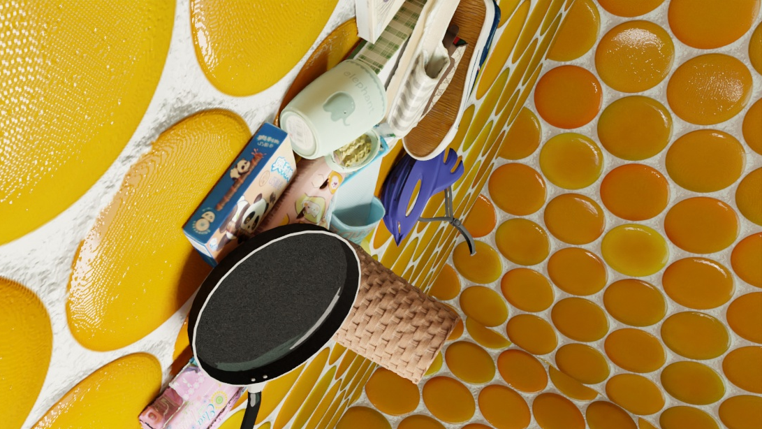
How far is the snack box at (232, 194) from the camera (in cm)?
70.0
